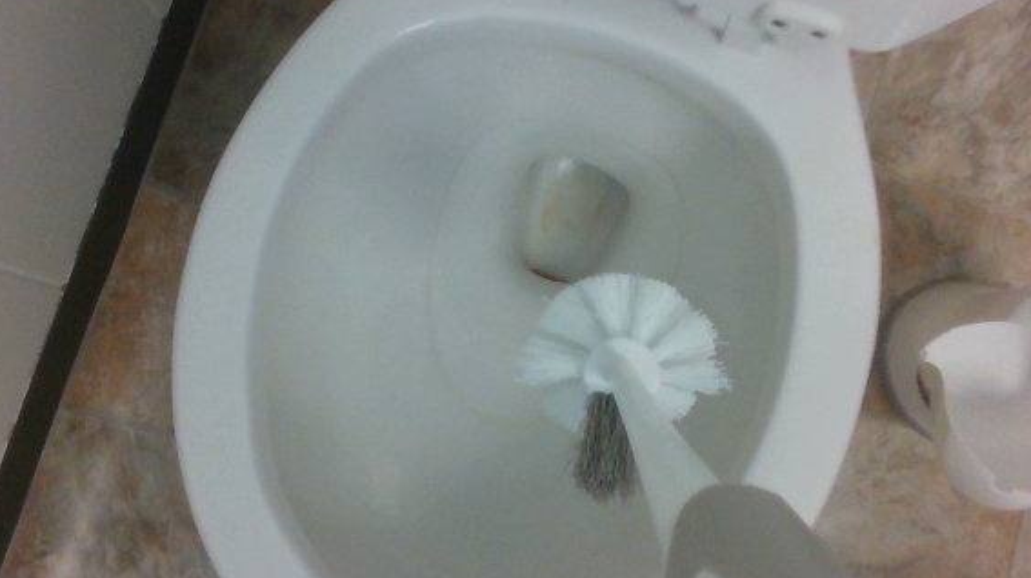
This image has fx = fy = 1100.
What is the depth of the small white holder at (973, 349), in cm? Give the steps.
True size ≈ 17.7 cm
Edges: (972, 284), (972, 498)
Size in the image = 498 - 284 = 214 px
Distance from the camera = focal length * true size / size in the image = 1100 * 17.7 / 214 = 91.0 cm
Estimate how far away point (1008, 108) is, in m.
0.979
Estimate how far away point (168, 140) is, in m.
0.960
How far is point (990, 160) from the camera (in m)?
0.973
